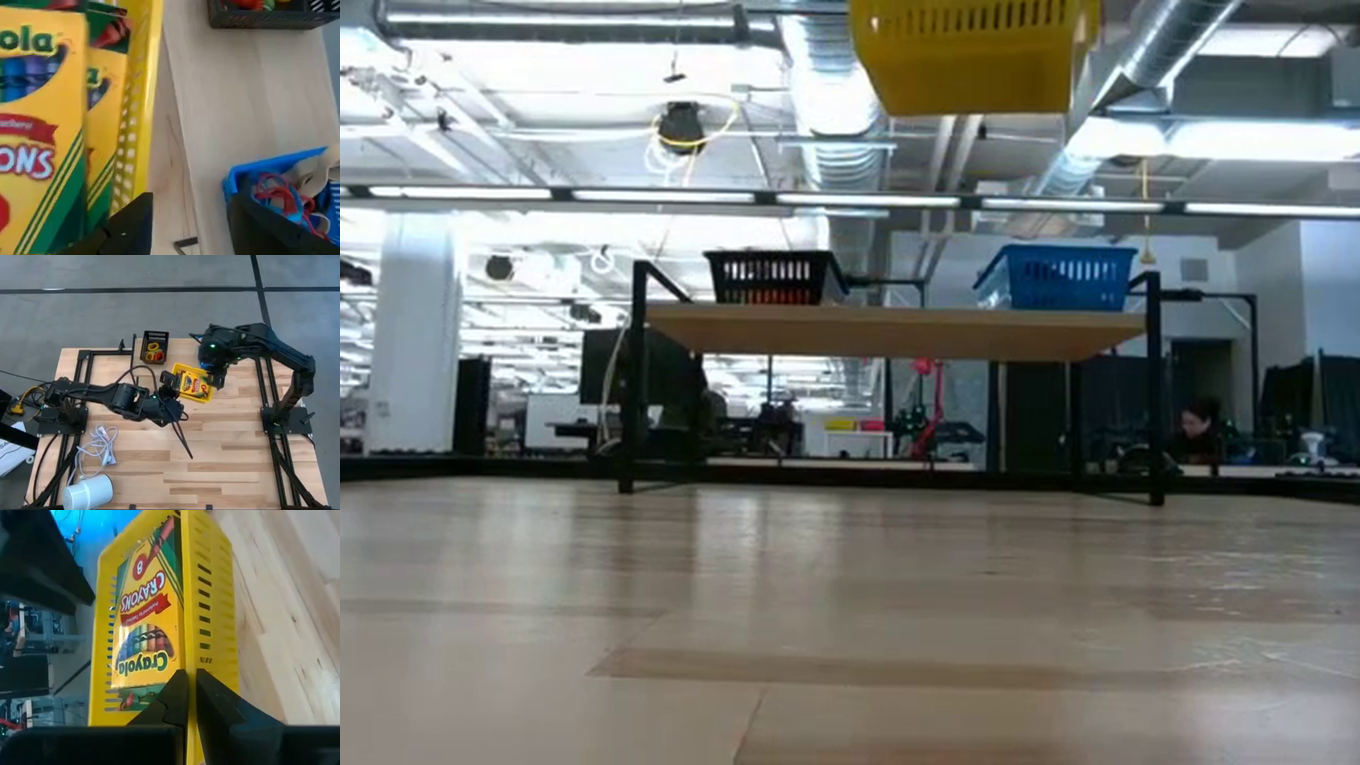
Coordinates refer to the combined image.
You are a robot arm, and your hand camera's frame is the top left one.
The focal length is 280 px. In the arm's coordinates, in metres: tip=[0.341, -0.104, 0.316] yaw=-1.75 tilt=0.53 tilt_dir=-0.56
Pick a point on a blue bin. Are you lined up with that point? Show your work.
Blue bin: at (314, 202)
Going straight down, the gripper lands at: (138, 195)
Offset right in the picture ≈ 0.180 m
Offset up in the picture ≈ -0.008 m
Picture right, in the arm's axes = (cos(yaw), sin(yaw)) = (cos(-1.75), sin(-1.75)) = (-0.178, -0.984)
Picture up, in the arm's axes = (-sin(yaw), cos(yaw)) = (0.984, -0.178)
Move = offset right · picture right + offset up · picture up = 0.180 · (-0.178, -0.984) + (-0.008) · (0.984, -0.178) = (-0.040, -0.176) m
New position = tip + move = (0.341, -0.104) + (-0.040, -0.176) = (0.301, -0.280) m
Distance to move = √((-0.040)² + (-0.176)²) = 0.180 m
Lined up (within 0.02 m)? 0.180 ≥ 0.02, so no
